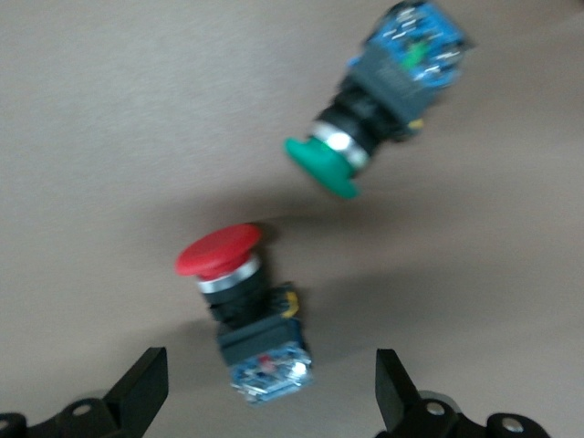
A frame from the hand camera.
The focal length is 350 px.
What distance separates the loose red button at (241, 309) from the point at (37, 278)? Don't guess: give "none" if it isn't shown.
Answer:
10.2 centimeters
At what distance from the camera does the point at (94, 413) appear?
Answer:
10.2 centimeters
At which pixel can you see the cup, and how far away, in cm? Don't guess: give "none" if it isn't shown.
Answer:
none
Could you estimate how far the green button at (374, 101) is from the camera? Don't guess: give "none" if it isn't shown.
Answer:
13.1 centimeters
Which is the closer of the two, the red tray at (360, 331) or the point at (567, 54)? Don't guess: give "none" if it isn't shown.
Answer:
none
